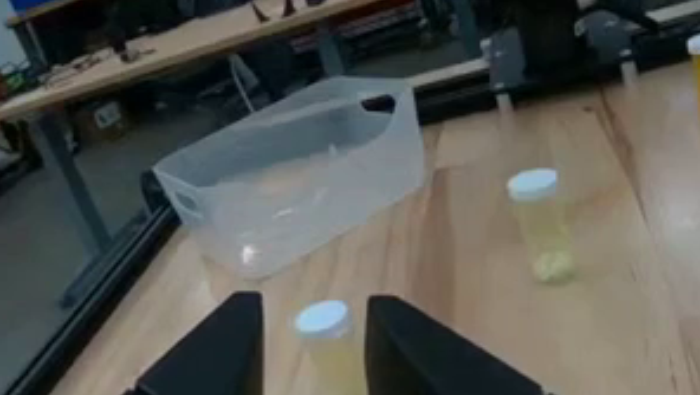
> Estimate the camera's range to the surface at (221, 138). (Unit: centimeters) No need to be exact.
66 cm.
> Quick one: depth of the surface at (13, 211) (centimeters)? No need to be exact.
423 cm.
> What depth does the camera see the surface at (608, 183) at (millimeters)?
536 mm.
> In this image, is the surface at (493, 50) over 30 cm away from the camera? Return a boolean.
True
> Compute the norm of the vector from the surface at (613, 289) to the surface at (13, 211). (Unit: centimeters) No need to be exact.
435 cm.
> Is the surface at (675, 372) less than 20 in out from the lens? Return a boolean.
True
